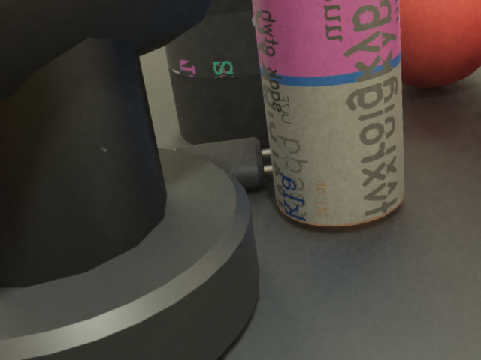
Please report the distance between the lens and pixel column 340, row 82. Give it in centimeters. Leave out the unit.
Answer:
23.1
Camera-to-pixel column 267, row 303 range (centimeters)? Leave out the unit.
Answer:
22.5
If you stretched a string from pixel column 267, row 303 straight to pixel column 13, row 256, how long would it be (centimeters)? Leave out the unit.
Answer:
8.5
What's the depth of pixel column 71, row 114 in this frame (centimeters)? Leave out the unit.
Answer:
17.6
